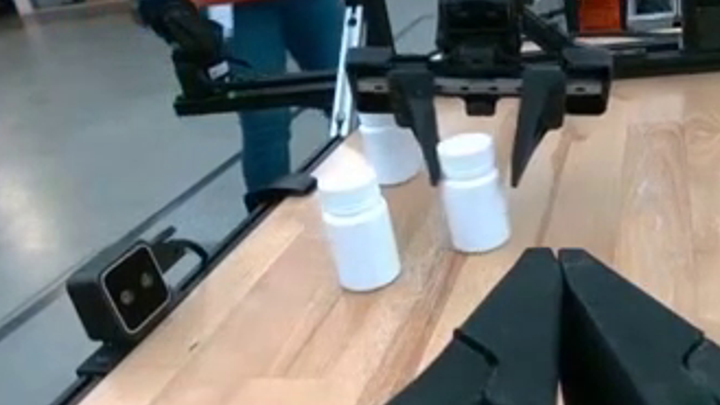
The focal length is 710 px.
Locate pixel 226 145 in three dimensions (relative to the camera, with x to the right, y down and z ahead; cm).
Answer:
(-59.3, -26.6, 337.6)

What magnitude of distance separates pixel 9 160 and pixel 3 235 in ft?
3.340

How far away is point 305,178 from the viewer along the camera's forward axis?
0.621 m

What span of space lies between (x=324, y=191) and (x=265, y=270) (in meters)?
0.101

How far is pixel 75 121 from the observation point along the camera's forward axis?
4.359 metres

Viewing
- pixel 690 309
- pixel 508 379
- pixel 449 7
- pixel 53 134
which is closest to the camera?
pixel 508 379

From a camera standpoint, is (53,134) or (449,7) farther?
(53,134)

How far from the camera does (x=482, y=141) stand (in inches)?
17.43

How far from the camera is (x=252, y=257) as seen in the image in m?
0.525

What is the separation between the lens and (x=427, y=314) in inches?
16.13

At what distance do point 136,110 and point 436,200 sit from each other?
3.988 m

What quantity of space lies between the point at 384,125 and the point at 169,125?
3.464 meters

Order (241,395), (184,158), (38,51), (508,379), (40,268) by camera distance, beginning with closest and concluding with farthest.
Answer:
(508,379)
(241,395)
(40,268)
(184,158)
(38,51)

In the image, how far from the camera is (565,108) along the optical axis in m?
0.494

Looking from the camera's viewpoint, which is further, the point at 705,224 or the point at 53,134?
the point at 53,134

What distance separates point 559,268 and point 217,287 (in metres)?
0.424

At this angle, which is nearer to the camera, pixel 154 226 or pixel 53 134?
pixel 154 226

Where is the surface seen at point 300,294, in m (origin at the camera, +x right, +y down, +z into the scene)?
(-0.035, 0.057, 0.462)

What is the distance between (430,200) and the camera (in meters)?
0.541

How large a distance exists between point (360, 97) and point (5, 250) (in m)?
2.676

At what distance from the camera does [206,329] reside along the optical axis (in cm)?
45.2

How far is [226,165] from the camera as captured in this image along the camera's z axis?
10.311ft

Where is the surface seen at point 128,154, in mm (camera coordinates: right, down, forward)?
(-1083, -238, 3595)
